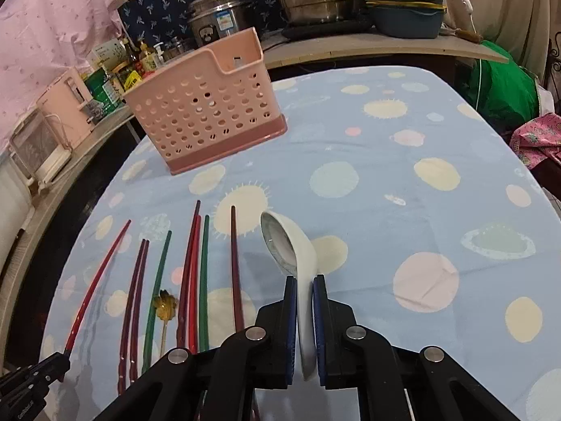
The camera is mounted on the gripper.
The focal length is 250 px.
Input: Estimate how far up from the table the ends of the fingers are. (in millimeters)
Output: 45 mm
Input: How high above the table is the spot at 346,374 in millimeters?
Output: 90 mm
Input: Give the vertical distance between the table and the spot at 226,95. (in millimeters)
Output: 78 mm
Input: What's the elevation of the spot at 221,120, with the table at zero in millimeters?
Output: 47 mm
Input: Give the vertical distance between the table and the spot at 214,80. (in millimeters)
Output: 103 mm
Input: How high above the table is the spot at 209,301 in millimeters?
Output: 0 mm
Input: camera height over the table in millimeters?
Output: 165 mm
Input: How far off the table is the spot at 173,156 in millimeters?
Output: 25 mm
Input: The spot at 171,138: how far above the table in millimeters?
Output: 52 mm
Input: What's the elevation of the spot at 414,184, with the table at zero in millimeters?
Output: 0 mm
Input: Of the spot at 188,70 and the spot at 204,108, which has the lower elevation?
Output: the spot at 204,108
